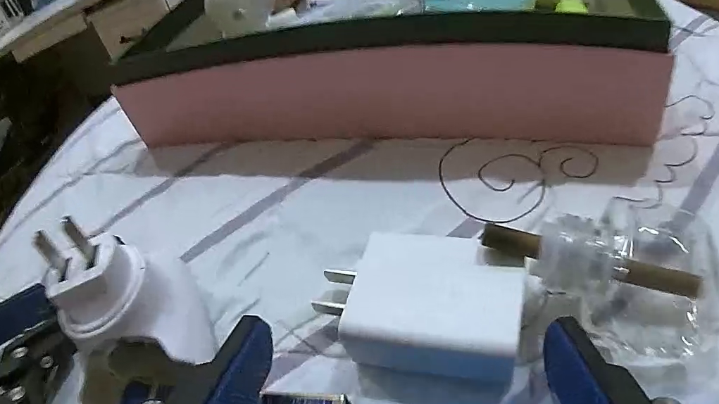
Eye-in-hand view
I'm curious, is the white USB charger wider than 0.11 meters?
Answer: No.
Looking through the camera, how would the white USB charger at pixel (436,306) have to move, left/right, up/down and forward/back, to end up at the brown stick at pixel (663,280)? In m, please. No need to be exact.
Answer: 0.07 meters to the right / 0.00 meters up / 0.00 meters back.
